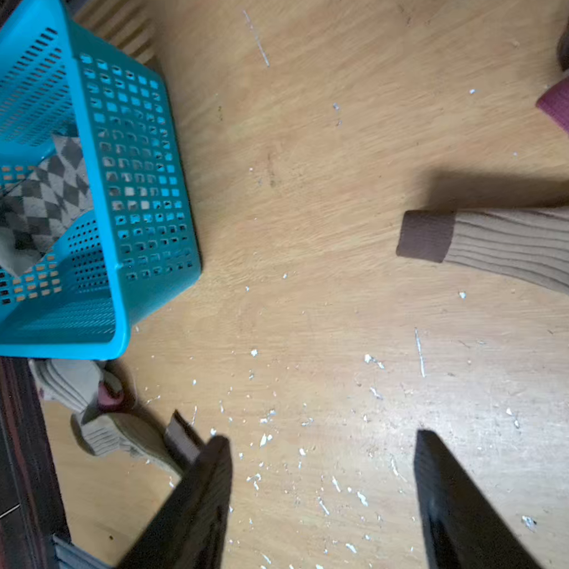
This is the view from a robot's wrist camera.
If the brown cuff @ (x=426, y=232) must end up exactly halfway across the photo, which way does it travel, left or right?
left
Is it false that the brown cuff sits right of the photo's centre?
no
